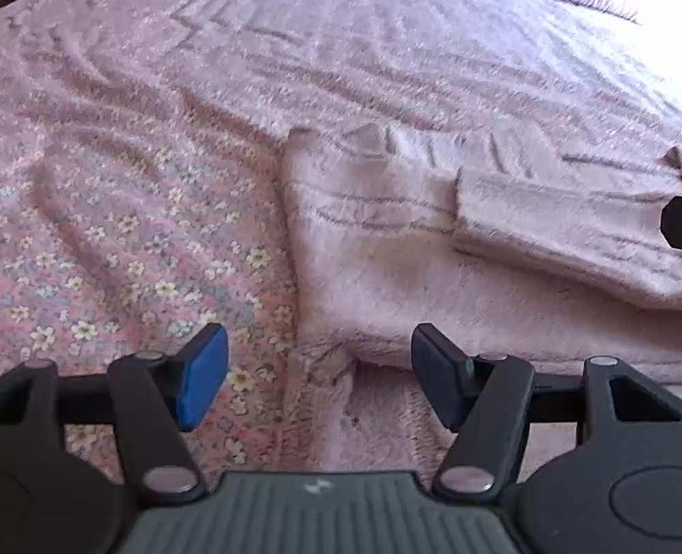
For the spot at pixel (x=495, y=434) and the spot at pixel (x=674, y=318), whose distance to the camera is larger?
[A] the spot at pixel (x=674, y=318)
[B] the spot at pixel (x=495, y=434)
[A] the spot at pixel (x=674, y=318)

I'd like the distance from the camera to the spot at pixel (x=365, y=492).
[A] 0.064 metres
[B] 0.030 metres
[A] 0.064 metres

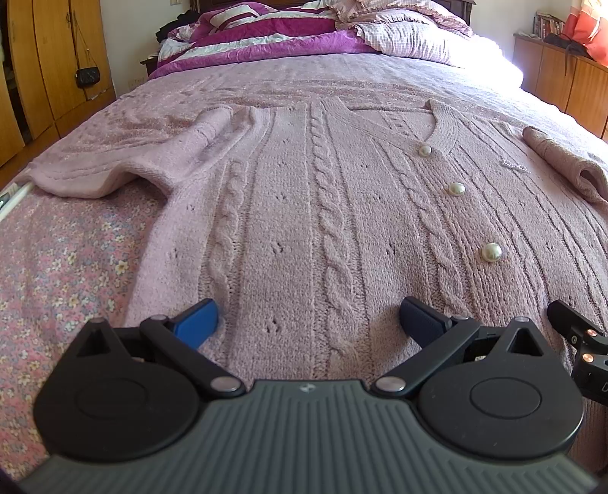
For the spot at pixel (x=330, y=121) and the spot at pixel (x=250, y=94), whose distance to the camera is larger?
[A] the spot at pixel (x=250, y=94)
[B] the spot at pixel (x=330, y=121)
[A] the spot at pixel (x=250, y=94)

I'd like the distance from the camera to the spot at pixel (x=299, y=46).
[A] 4.764 metres
[B] 1.006 metres
[C] 2.190 metres
[B] 1.006 metres

